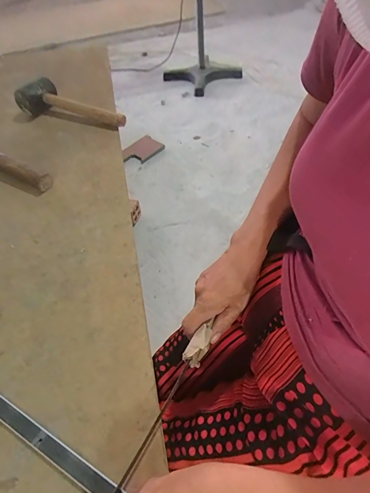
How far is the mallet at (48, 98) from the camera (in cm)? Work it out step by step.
Edge pixels: (28, 83), (119, 127)
True span ≈ 21.6 cm
Span in the image = √((119 − 28)² + (127 − 83)²) = 101 px
Focal length ≈ 320 px
Depth = focal length × true span / span in the image = 320 × 21.6 / 101 = 68.4 cm
